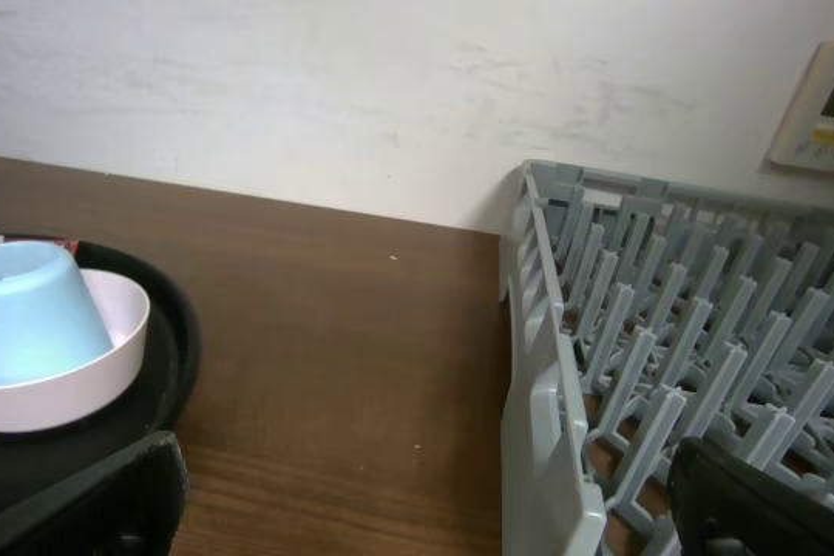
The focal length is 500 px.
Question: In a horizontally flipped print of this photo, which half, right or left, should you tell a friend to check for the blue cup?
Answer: Right.

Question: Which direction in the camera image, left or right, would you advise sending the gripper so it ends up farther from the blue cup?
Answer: Right.

